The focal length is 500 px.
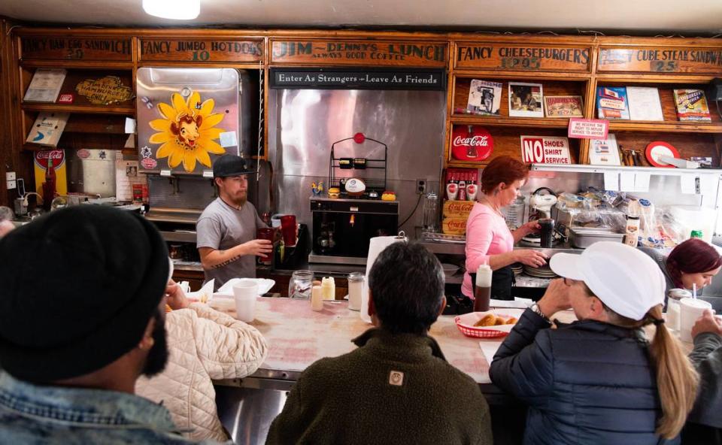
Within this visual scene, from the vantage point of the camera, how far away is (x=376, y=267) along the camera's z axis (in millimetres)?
1464

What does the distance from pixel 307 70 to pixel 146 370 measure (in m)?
4.06

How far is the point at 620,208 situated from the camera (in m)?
4.75

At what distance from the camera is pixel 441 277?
58.0 inches

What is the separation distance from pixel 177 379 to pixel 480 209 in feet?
7.57

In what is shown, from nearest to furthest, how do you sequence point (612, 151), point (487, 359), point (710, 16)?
point (487, 359)
point (710, 16)
point (612, 151)

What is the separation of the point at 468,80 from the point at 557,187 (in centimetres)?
141

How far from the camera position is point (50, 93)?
5035 millimetres

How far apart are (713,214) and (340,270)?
138 inches

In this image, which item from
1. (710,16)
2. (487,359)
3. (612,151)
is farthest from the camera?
(612,151)

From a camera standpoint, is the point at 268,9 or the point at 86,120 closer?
the point at 268,9

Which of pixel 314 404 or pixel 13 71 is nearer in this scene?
pixel 314 404

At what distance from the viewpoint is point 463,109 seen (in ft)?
15.6

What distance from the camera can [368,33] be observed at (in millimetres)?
4555

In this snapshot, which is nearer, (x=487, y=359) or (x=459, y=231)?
(x=487, y=359)

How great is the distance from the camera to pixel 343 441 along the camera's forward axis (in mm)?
1290

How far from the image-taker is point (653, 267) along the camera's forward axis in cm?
162

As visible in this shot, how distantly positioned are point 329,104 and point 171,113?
152cm

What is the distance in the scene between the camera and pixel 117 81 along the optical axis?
5094 mm

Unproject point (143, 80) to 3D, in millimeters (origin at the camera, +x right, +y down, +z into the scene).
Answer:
(-1994, -1305, 4570)

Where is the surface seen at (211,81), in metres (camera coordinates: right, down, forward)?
(-1.36, -1.28, 4.53)

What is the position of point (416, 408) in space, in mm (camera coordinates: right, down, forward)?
(139, 469, 1256)

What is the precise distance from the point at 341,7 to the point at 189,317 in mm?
3224
